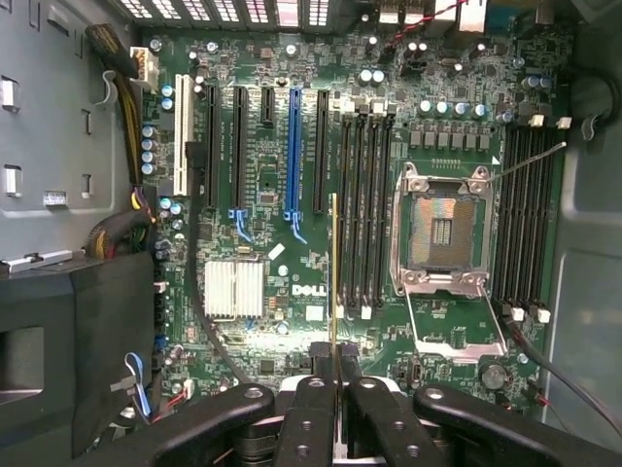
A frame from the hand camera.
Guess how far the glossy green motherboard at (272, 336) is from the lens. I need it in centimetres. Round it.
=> The depth is 30 centimetres.
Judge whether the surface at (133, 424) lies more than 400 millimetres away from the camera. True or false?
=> false
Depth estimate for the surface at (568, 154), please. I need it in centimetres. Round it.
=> The depth is 29 centimetres.
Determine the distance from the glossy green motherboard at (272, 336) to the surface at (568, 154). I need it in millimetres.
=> 269 millimetres
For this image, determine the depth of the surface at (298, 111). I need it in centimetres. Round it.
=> 28 centimetres or so.
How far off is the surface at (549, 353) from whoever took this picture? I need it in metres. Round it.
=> Its depth is about 0.30 metres.
